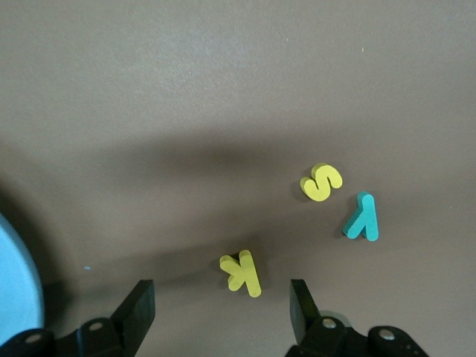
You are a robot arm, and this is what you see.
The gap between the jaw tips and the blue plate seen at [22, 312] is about 0.121 m.
